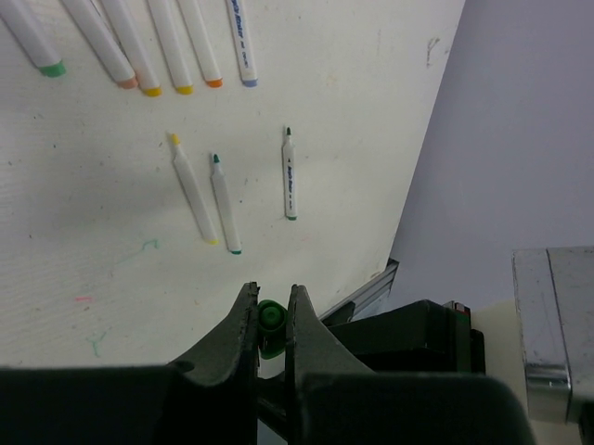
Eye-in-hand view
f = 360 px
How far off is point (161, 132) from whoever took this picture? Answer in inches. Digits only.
10.3
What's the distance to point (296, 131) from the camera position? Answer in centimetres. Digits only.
38.3
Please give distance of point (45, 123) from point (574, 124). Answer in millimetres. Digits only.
712
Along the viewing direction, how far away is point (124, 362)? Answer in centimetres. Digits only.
31.7
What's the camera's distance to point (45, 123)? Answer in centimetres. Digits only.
20.4
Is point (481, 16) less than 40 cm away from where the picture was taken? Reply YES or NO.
NO.
